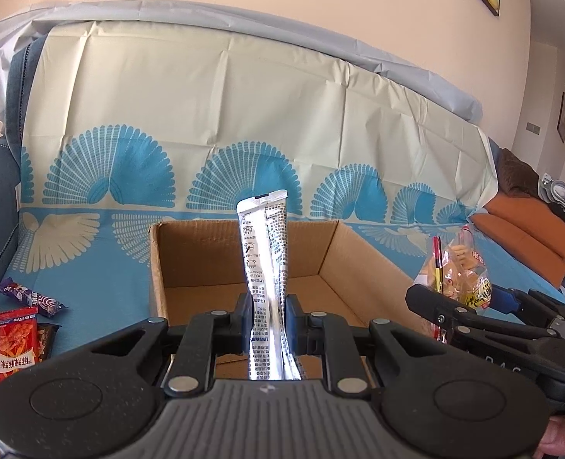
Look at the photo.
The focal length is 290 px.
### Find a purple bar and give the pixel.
(x=31, y=297)

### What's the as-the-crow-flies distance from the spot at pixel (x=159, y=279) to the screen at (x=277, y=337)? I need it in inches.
No screen in this image

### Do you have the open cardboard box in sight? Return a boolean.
True

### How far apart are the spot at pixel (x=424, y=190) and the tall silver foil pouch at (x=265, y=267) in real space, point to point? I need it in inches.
36.9

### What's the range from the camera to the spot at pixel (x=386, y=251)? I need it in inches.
27.0

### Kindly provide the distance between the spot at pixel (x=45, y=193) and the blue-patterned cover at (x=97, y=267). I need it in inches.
7.7

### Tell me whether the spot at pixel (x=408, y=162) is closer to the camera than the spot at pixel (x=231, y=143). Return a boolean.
False

